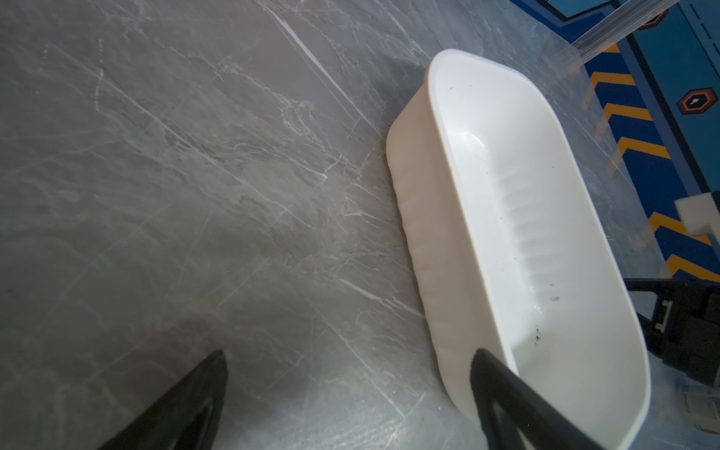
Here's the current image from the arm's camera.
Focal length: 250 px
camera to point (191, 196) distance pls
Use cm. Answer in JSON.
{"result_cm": 13.2}
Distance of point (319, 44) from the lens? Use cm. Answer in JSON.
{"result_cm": 20.5}
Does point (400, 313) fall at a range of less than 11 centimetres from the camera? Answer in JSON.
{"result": false}
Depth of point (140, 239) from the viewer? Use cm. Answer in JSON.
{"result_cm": 11.7}
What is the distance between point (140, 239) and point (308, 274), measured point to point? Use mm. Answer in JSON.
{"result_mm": 83}
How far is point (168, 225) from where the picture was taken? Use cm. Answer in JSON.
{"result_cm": 12.4}
